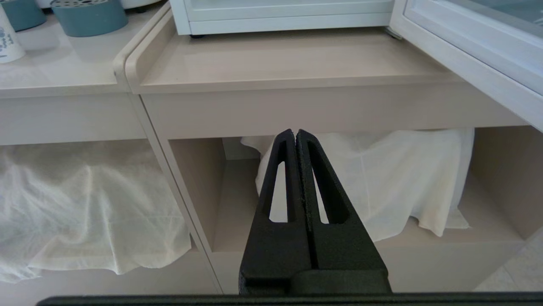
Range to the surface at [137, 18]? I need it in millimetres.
571 mm

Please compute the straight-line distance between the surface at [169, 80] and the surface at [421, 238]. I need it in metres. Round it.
0.71 m

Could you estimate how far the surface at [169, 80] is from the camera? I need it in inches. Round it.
15 in

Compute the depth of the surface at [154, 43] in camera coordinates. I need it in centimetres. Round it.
42 cm

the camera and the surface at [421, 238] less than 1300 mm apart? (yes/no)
yes

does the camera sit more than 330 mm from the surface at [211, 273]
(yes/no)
yes

